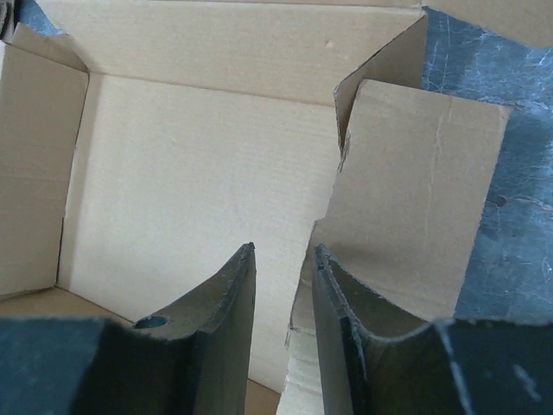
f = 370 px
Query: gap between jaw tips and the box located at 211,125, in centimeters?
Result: Approximately 13.8 cm
